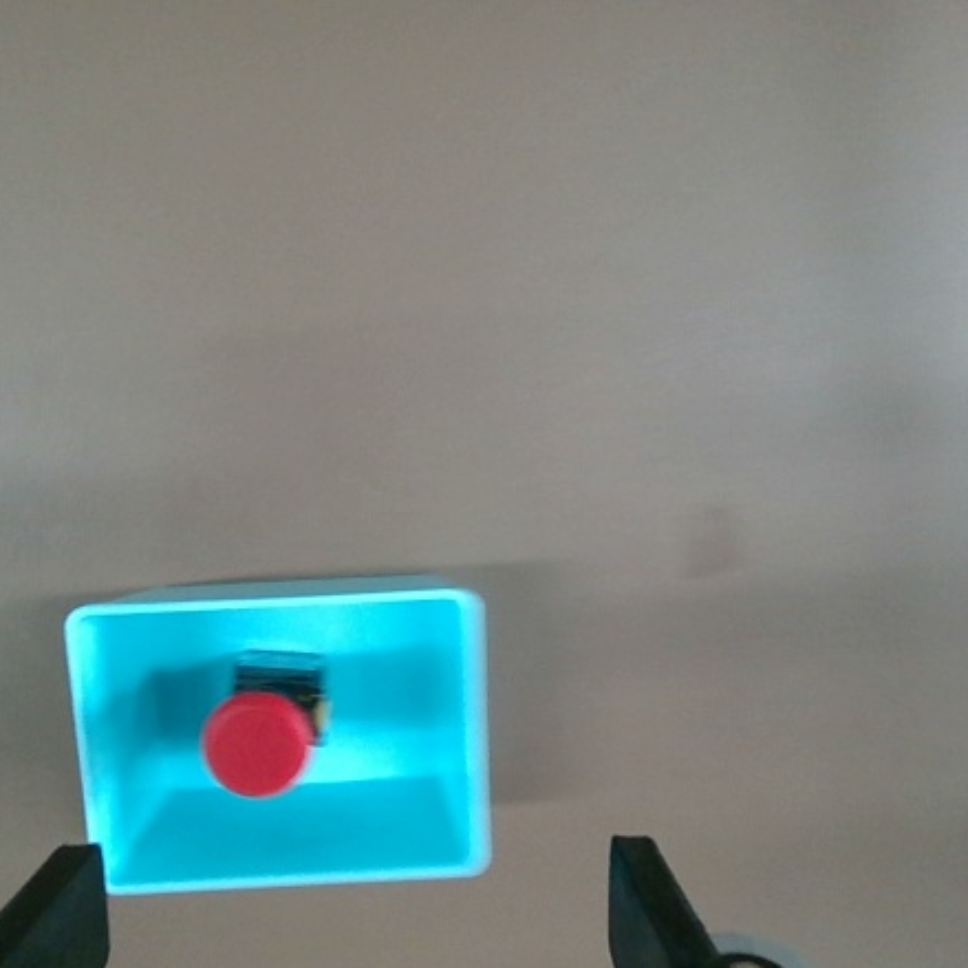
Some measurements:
What is the distance between the camera and the cyan box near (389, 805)?
a) 37 centimetres
b) 76 centimetres
a
If the hand keeps moving straight where it points, how far until the fingertips are level with the red button?
a) 28 centimetres
b) 15 centimetres
b
Which side of the fingers is the red button on, and how far over?
a) 5 centimetres right
b) 5 centimetres left
b
